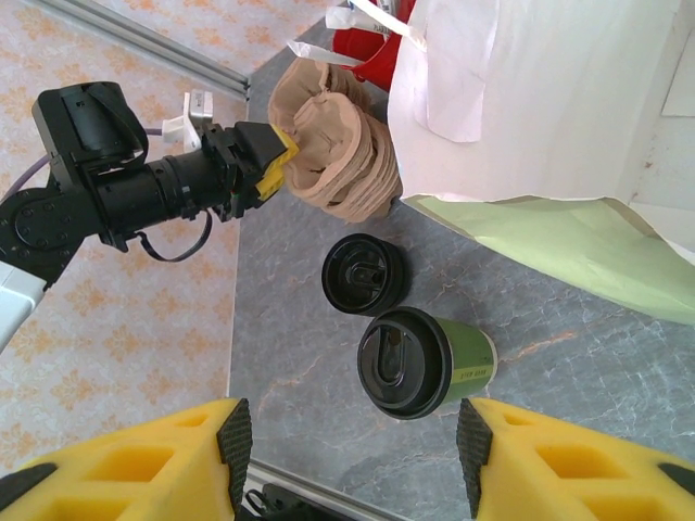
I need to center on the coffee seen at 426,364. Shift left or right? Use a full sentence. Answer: To line up with the coffee seen at 426,364, the gripper must shift right.
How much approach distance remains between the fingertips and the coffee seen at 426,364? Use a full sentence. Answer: The forward offset of the coffee seen at 426,364 from the gripper's fingertips along the gripper's pointing direction is 0.177 metres.
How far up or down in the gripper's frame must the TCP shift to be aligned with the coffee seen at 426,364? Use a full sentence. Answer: The up/down move of the end effector in its own frame that lines it up with the coffee seen at 426,364 is 0.134 metres down.
